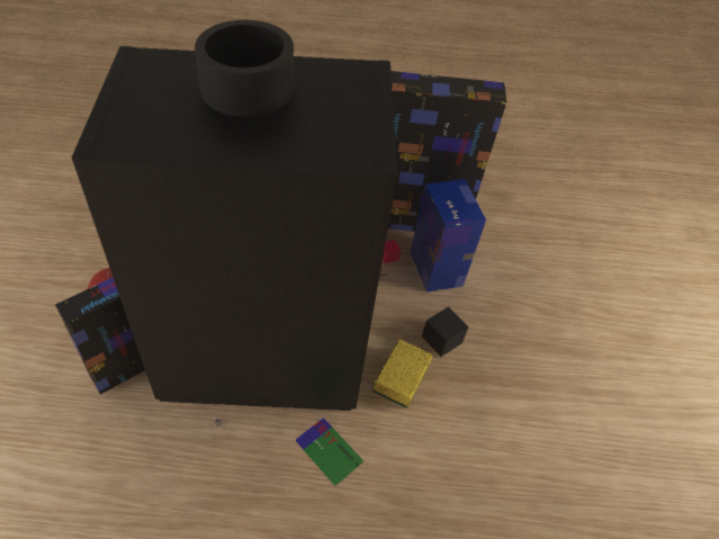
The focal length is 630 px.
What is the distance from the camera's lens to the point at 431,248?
1016mm

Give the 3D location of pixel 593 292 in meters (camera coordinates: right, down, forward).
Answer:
(0.401, 0.039, 1.105)

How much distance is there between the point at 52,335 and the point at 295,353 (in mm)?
425

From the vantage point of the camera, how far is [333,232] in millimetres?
624

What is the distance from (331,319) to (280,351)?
0.323ft

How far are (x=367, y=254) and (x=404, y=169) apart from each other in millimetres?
429

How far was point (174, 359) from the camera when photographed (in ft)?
2.66

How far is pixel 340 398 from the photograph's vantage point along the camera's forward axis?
891 millimetres

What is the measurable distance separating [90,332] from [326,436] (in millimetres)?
352

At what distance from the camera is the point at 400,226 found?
3.776 ft

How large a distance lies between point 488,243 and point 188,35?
0.91 metres

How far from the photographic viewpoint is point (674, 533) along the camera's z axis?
85.1cm

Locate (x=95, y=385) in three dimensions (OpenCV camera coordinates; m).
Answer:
(-0.387, 0.170, 0.898)

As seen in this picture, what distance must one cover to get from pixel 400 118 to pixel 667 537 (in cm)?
68.5

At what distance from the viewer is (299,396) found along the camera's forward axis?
2.907 ft

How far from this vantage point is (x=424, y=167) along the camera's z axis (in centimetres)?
103.9

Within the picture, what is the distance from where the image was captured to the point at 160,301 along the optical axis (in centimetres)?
71.1

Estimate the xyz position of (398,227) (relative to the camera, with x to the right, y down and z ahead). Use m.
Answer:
(0.071, -0.076, 1.153)
